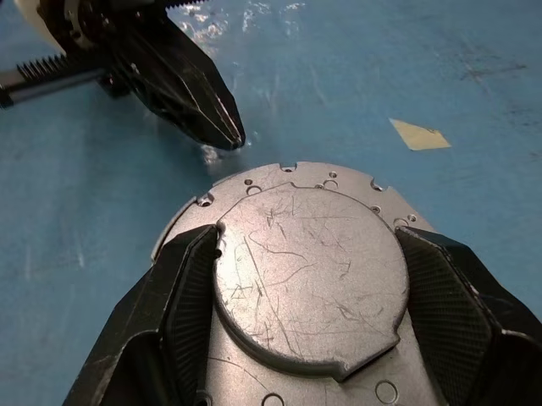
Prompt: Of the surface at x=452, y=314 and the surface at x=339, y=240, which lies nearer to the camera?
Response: The surface at x=452, y=314.

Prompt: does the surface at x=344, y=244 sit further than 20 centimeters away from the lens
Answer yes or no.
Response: No.

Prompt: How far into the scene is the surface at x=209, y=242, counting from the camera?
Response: 9.3 centimeters.

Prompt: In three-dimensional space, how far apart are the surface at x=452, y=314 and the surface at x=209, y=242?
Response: 6.1 centimeters.

